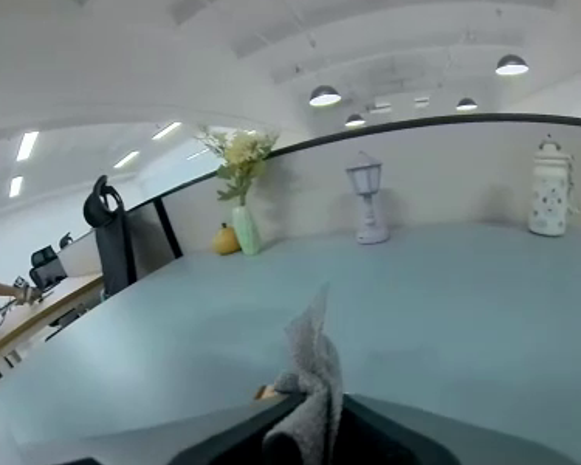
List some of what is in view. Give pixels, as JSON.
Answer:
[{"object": "cloth", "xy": [312, 406]}]

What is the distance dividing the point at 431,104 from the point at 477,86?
115.0 cm

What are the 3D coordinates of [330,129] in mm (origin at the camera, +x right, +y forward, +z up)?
(1015, 6114, 2779)

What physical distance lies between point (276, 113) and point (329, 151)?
4.818m

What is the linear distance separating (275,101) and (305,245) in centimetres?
499.9

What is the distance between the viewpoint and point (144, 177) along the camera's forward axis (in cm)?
601.5

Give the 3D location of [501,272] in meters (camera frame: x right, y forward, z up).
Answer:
(0.291, 0.246, -0.044)

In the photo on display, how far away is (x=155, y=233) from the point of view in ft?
3.101

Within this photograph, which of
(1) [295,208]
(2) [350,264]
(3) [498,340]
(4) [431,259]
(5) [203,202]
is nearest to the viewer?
(3) [498,340]

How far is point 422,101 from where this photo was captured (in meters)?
4.748

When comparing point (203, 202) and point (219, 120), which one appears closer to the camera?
point (203, 202)

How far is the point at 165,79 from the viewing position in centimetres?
278.9

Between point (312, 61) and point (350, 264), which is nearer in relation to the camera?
point (350, 264)

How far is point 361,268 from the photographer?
1.210 ft

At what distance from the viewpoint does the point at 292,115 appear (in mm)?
5269

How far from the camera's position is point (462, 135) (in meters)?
0.445

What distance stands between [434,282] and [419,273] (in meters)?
0.036

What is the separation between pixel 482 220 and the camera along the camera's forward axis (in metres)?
0.463
